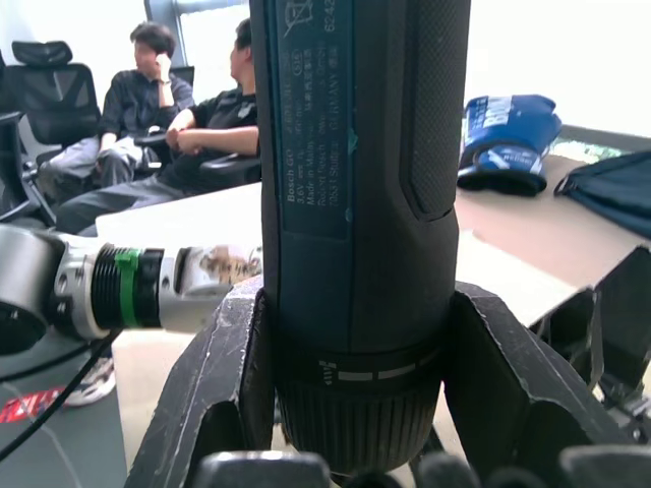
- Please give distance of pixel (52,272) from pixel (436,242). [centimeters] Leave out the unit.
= 25.4
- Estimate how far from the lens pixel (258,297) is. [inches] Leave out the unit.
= 3.2
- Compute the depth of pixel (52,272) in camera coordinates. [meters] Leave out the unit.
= 0.240
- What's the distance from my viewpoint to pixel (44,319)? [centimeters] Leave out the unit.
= 23.2
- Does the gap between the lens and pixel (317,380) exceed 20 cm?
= no
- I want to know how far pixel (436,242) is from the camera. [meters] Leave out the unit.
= 0.069
